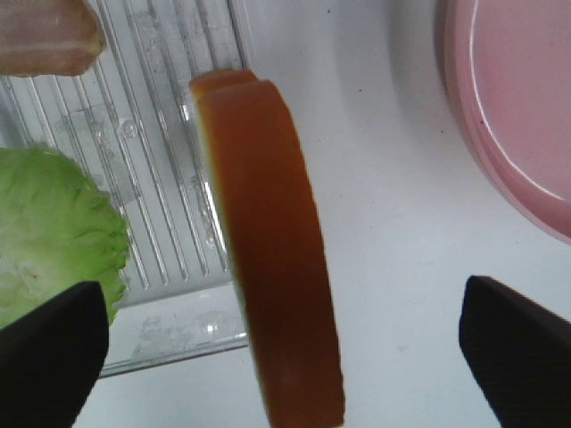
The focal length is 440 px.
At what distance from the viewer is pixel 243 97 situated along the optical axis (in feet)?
0.332

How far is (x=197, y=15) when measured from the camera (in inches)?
8.19

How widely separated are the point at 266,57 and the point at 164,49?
4.9 centimetres

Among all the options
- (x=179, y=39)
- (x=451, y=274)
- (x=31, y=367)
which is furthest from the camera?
(x=451, y=274)

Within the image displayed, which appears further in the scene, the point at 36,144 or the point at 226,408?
the point at 226,408

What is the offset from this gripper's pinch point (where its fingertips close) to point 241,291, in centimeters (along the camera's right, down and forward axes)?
(-0.9, -1.1, -2.5)

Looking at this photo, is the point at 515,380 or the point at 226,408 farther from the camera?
the point at 226,408

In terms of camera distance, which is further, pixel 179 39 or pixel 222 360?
pixel 222 360

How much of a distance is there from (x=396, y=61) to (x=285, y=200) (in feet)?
0.497

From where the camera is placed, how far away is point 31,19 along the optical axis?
7.96 inches

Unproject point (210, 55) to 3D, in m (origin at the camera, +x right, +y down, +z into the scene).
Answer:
(-0.035, -0.067, 0.213)

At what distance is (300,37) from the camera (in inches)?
8.38

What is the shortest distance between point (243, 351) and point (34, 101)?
0.564ft

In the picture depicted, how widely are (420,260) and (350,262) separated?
0.039 metres

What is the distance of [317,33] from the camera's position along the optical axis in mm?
212

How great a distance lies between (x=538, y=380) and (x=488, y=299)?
0.021 meters

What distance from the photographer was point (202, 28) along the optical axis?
21.0cm

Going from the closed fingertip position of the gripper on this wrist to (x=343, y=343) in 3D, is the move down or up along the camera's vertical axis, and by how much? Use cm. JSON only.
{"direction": "down", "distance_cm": 5.4}

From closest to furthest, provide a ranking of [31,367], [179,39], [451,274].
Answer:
[31,367], [179,39], [451,274]

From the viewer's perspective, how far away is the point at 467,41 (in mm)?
199

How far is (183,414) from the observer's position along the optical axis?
0.862 feet

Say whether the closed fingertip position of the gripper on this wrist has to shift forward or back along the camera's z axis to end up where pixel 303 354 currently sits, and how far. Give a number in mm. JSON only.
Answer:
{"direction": "back", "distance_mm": 22}

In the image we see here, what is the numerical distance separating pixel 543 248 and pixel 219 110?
0.219m

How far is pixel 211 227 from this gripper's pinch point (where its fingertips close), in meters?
0.121

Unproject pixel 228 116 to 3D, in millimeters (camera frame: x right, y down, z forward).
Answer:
(-12, -17, 98)

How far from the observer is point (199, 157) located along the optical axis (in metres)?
0.225

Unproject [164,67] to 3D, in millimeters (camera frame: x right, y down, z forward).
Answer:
(-57, -61, 214)
